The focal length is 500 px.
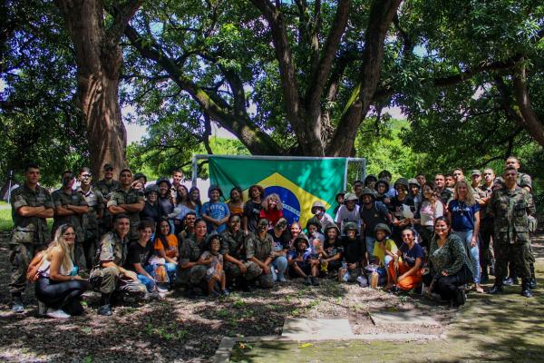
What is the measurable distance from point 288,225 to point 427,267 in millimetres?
2648

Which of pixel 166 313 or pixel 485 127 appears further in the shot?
pixel 485 127

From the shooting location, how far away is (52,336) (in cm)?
512

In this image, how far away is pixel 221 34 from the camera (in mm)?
12055

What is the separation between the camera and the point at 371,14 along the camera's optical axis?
979cm

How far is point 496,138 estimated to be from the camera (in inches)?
698

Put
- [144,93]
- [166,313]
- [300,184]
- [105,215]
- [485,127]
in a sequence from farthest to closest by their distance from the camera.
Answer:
1. [485,127]
2. [144,93]
3. [300,184]
4. [105,215]
5. [166,313]

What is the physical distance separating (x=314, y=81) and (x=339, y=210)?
2924mm

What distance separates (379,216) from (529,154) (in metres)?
15.2

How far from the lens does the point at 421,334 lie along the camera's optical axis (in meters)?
5.23

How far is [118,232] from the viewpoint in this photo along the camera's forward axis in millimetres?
6430

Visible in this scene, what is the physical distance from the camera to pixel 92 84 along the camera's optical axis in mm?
7531

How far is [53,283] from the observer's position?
18.8 ft

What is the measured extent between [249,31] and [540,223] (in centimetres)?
1396

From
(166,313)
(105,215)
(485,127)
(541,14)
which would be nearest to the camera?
(166,313)

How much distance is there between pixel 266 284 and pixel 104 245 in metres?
2.44

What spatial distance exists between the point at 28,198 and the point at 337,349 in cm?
409

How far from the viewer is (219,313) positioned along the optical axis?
6.08 m

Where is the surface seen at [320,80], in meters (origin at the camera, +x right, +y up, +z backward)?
(0.97, 2.03, -10.03)

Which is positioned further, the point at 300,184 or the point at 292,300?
the point at 300,184

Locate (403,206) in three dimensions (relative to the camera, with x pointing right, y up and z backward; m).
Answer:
(2.09, -0.40, -7.94)

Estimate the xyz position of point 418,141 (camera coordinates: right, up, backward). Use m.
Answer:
(4.98, 1.37, -17.00)
